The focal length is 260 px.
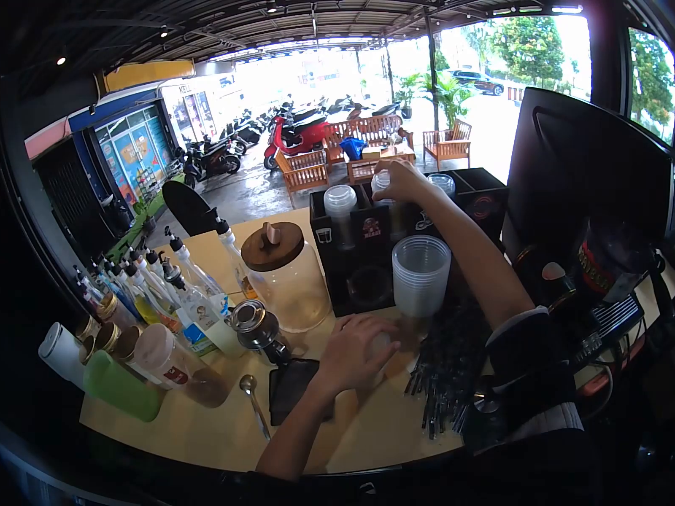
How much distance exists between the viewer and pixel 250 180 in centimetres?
512.4

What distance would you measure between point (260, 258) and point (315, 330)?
217 mm

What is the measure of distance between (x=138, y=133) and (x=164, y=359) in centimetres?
874.0

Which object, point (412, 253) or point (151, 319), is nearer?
point (412, 253)

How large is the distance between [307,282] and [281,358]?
214 mm

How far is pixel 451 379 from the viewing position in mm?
392

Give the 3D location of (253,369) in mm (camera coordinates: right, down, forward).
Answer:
(-184, 251, 502)

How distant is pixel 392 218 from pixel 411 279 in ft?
0.469

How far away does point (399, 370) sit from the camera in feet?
1.483

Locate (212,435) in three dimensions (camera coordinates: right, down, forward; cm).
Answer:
(-26.3, 36.9, 38.9)

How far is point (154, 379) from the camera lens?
1.416 feet

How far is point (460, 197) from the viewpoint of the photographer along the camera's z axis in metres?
0.451

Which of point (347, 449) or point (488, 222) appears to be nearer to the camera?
point (347, 449)

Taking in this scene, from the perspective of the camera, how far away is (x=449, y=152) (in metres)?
3.815

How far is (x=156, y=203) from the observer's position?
15.543 ft

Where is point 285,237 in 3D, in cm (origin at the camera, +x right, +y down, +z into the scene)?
(-9.7, -2.9, 47.5)

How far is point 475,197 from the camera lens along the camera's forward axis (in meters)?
0.448

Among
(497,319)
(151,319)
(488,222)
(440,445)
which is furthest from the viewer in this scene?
(151,319)

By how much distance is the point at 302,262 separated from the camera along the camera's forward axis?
680 millimetres

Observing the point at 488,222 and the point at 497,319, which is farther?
the point at 488,222

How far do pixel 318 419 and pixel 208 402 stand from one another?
29.1 cm

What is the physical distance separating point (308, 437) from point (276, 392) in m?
0.177

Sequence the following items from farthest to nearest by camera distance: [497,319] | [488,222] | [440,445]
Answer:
[488,222] → [440,445] → [497,319]
